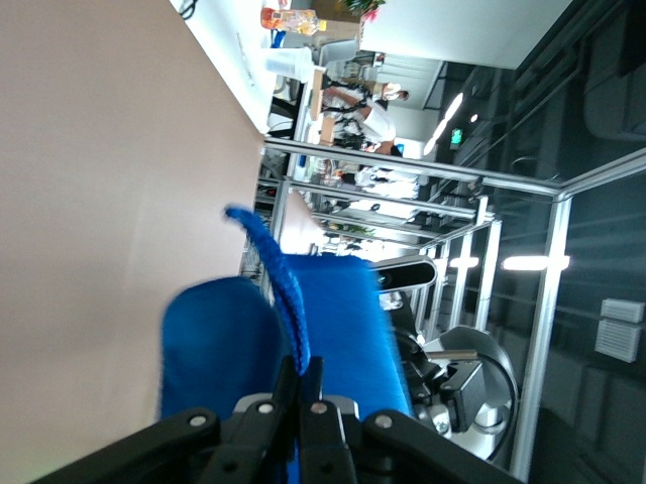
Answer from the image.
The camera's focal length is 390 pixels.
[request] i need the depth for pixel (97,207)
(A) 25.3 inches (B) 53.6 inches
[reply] A
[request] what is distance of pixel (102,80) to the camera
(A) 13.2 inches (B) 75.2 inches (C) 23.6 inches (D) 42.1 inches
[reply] C
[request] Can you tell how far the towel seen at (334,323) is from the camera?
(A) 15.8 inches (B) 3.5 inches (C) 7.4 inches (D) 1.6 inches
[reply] C
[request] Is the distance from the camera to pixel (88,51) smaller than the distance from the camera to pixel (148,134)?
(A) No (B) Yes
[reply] B
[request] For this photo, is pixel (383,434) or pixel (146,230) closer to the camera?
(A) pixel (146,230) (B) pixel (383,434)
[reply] B
